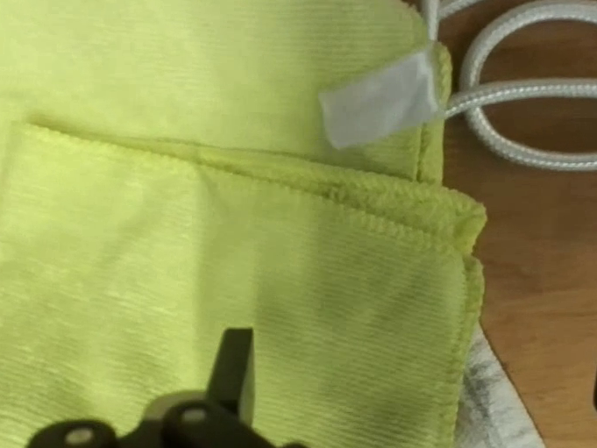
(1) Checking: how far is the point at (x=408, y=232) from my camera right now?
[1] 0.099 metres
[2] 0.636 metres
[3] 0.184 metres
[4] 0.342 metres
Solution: 3
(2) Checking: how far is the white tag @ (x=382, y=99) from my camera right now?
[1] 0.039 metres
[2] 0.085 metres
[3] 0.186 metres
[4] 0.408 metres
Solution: 3
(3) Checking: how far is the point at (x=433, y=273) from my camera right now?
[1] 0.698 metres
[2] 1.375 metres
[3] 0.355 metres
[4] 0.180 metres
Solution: 4
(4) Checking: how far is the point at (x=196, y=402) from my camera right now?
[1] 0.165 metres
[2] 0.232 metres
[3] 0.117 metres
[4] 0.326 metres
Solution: 3
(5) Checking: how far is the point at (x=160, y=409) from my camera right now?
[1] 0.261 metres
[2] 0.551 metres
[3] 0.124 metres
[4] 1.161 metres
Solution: 3
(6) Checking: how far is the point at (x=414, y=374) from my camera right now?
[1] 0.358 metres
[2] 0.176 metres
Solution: 2
